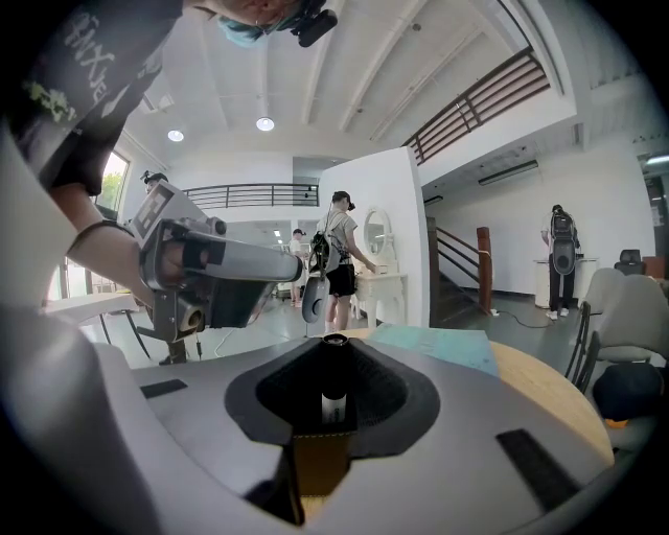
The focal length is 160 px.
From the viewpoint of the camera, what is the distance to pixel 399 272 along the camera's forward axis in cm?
154.3

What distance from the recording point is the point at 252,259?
0.11 meters

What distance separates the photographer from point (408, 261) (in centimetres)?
143.2

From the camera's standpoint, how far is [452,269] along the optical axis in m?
2.85

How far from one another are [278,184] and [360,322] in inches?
178.07

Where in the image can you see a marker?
(332,409)

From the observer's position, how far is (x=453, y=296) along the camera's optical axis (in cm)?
198.5

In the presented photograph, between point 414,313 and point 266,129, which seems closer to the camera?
point 414,313

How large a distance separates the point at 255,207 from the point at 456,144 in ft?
16.52

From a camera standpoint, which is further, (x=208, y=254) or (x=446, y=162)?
(x=446, y=162)

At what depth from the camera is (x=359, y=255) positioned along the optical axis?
1523 millimetres

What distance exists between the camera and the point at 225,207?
13.459ft

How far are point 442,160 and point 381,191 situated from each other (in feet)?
5.21

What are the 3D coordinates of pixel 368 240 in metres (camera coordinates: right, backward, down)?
(0.443, -2.056, -0.318)

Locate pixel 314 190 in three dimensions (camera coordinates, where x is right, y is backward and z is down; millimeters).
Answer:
(-677, -4810, -2397)

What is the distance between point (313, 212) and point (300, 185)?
0.98 meters

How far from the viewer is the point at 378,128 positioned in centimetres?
427.7

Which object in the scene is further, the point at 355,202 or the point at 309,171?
the point at 309,171
